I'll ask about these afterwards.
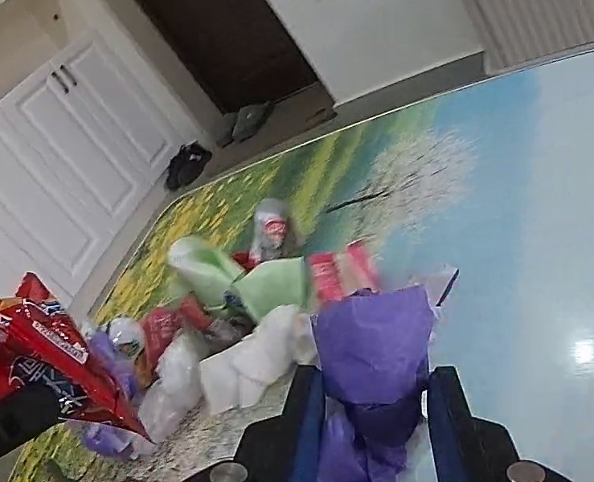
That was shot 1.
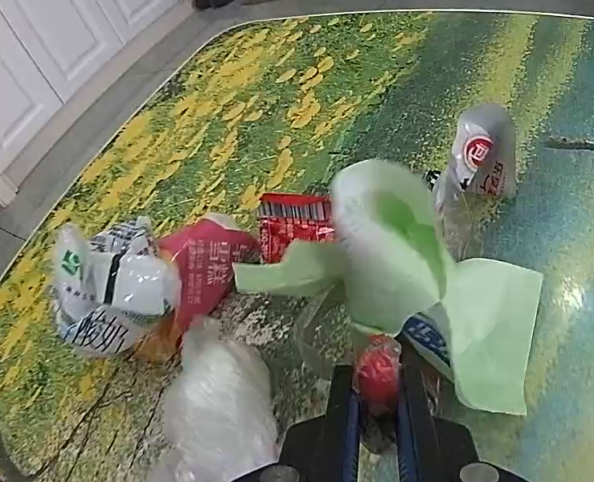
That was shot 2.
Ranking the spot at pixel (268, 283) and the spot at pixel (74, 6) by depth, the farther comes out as the spot at pixel (74, 6).
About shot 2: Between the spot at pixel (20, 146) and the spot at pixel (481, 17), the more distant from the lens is the spot at pixel (20, 146).
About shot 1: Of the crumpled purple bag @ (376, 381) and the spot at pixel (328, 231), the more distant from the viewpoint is the spot at pixel (328, 231).
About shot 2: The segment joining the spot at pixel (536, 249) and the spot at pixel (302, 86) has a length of 19.8 cm.
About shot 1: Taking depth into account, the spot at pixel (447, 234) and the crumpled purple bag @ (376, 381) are 19.2 cm apart.
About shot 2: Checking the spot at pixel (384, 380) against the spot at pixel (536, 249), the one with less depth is the spot at pixel (384, 380).
